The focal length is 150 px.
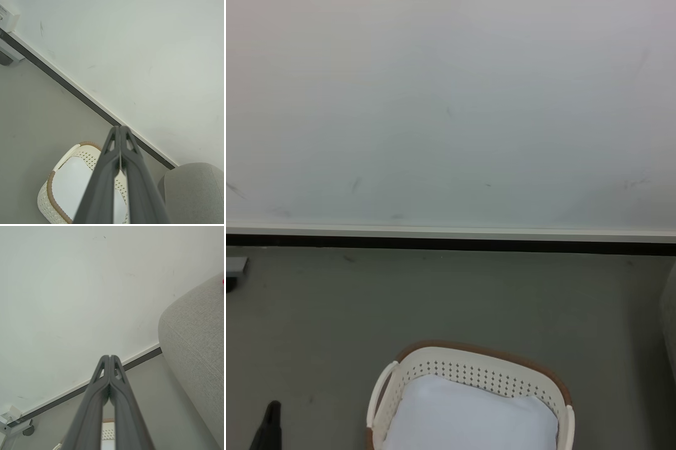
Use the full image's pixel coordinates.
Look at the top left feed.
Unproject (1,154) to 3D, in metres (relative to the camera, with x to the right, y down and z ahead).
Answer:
(-0.333, 0.129, 0.453)

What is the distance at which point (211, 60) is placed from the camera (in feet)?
1.994

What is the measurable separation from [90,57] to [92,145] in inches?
16.32

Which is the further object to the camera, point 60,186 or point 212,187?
point 212,187

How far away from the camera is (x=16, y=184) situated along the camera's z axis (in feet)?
1.412

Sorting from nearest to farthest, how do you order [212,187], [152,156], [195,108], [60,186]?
[60,186] → [212,187] → [195,108] → [152,156]

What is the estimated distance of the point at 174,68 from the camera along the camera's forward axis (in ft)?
2.145

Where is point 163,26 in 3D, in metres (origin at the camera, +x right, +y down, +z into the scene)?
(0.197, -0.326, 0.582)

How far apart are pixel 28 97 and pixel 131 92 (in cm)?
46.1

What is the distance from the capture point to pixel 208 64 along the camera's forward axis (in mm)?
618

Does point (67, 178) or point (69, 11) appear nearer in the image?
point (67, 178)

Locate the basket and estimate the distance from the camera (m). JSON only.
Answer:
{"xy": [58, 186], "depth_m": 0.447}

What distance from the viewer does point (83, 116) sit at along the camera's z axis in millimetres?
781

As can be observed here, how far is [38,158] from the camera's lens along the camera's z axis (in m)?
0.513

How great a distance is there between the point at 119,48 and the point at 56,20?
0.284 m

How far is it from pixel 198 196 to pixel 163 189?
17.5cm

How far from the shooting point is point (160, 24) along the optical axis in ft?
1.904

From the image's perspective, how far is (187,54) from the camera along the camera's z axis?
2.017ft
